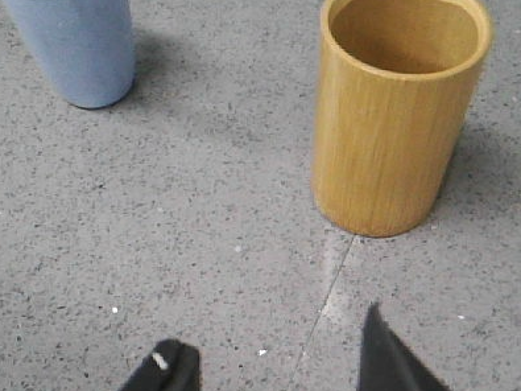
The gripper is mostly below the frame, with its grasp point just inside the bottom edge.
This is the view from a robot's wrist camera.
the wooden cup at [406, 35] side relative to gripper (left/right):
Right.
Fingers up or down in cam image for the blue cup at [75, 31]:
Up.
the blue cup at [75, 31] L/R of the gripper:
Left.
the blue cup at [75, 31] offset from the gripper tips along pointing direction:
30.7 cm.
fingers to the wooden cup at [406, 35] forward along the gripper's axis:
26.9 cm.
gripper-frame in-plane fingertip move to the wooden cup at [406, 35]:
Right by 7.3 cm and up by 3.2 cm.
